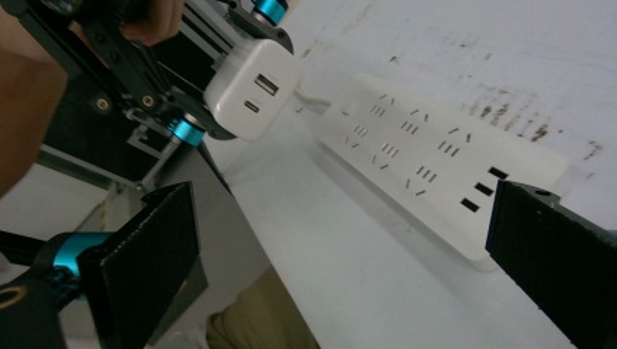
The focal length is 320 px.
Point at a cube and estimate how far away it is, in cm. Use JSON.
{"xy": [251, 90], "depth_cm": 15.0}
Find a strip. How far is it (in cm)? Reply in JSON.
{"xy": [437, 159], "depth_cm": 24.2}
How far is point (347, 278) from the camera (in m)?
0.276
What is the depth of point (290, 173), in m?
0.382
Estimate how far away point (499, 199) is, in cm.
9.3
